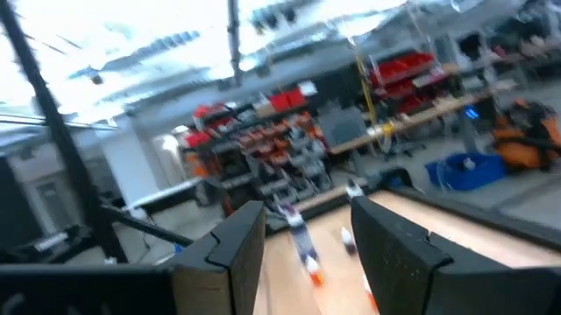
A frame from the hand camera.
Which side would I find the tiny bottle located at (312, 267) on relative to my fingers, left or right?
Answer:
My answer: right.
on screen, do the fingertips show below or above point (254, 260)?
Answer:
In the shot, the fingertips are above point (254, 260).
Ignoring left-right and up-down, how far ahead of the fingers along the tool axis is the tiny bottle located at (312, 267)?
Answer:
The tiny bottle located at (312, 267): 28.0 centimeters.
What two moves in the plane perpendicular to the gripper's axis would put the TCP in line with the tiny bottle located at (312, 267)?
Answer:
The gripper should go 3.9 centimeters right and 27.8 centimeters down.
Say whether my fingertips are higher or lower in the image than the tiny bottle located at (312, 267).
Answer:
In the image, the fingertips appear higher than the tiny bottle located at (312, 267).
